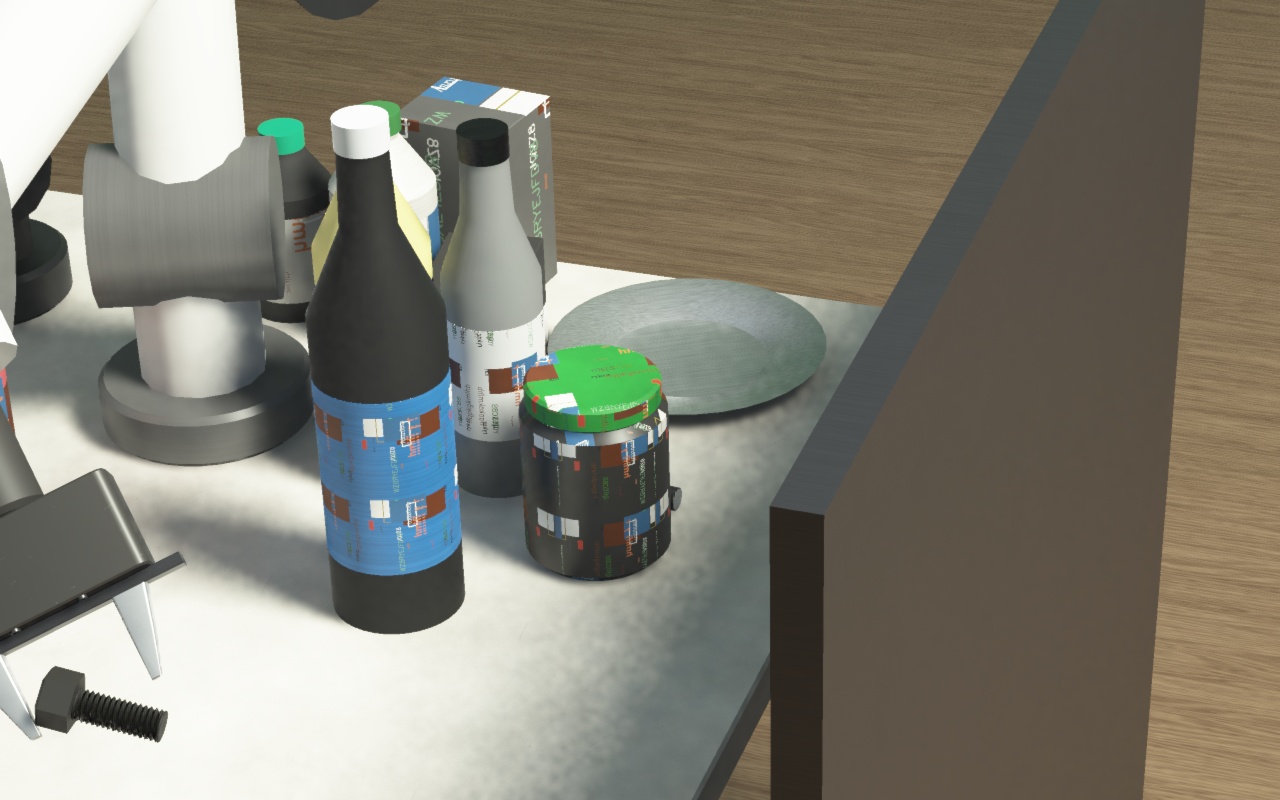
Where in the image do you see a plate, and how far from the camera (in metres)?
[704, 339], 1.884 metres

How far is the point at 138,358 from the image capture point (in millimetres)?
1818

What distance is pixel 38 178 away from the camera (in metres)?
1.902

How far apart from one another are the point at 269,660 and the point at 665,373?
0.377 m

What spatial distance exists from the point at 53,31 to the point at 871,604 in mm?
612

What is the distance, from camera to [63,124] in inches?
58.16

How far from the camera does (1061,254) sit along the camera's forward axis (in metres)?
1.390

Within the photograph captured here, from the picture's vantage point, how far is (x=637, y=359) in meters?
1.638

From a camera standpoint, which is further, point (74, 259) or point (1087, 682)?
point (74, 259)

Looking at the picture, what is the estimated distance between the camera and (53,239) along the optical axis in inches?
77.41

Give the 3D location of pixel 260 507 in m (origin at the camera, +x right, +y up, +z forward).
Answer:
(-0.229, -0.065, 1.726)

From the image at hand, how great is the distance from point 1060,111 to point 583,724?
1.414ft

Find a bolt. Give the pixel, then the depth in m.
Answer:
(78, 704), 1.316 m

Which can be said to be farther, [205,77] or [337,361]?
[205,77]

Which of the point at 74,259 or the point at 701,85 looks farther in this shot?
the point at 701,85

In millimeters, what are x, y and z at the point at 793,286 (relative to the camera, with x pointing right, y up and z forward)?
(175, 130, 3264)

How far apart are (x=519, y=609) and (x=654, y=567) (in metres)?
0.087

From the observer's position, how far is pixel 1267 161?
3513 mm

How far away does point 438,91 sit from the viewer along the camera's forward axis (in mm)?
1920
